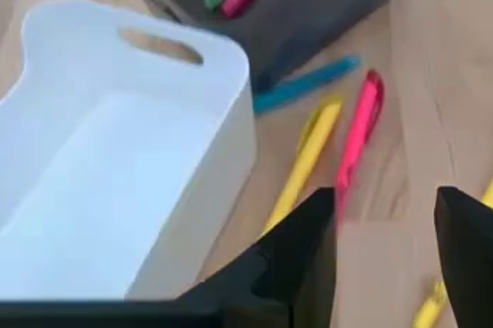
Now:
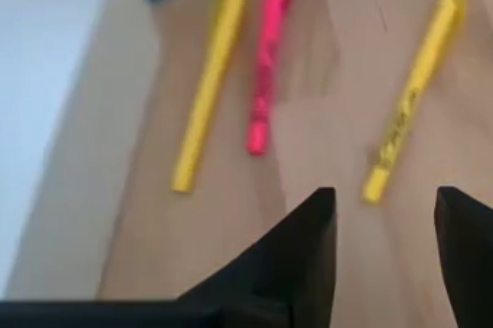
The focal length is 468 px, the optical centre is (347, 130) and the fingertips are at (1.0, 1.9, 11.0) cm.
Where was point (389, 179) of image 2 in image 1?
[440, 313]
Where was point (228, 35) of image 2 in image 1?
[314, 153]
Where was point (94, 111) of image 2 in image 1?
[196, 203]
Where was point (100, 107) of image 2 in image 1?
[201, 200]
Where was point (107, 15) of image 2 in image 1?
[231, 119]
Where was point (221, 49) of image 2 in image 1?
[307, 162]
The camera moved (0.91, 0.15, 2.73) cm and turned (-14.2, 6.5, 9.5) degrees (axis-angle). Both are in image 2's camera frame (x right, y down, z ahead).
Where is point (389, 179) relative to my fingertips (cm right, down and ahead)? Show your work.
Same point in image 1: (440, 313)
Lens distortion: small, but the parallax is too slight for a reliable depth
Depth by eye ≈ 24.9 cm
Right of the camera = (x - centre x) · depth / focal length = (389 - 347) · 24.9 / 468 = 2.2 cm
Down from the camera = (y - centre y) · depth / focal length = (179 - 130) · 24.9 / 468 = 2.6 cm
From the fingertips = (right, down, depth) - fingertips = (2.2, 2.6, 24.9) - (1.0, 1.9, 11.0) = (1.2, 0.7, 13.9) cm
Is that point where the fingertips would close? no
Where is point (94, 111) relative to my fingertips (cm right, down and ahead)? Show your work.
Same point in image 1: (196, 203)
Lens distortion: small
With the camera's turn undone = (196, 203) rotated by (14.2, -6.5, -9.5) degrees = (143, 116)
Disparity in x = 143 - 94 = 49 px
Pixels from centre = 143 - 347 = -204 px
Depth = (focal length · move right - pixels from centre · move ahead) / disparity = (468 · 0.91 - (-204) · 2.73) / 49 = (425.88 - (-556.92)) / 49 = 982.8 / 49 = 20.1 cm
Right of the camera = (x - centre x) · depth / focal length = (94 - 347) · 20.1 / 468 = -10.9 cm
Down from the camera = (y - centre y) · depth / focal length = (111 - 130) · 20.1 / 468 = -0.8 cm
From the fingertips = (right, down, depth) - fingertips = (-10.9, -0.8, 20.1) - (1.0, 1.9, 11.0) = (-11.9, -2.7, 9.1) cm
Is that point where the fingertips would close? no
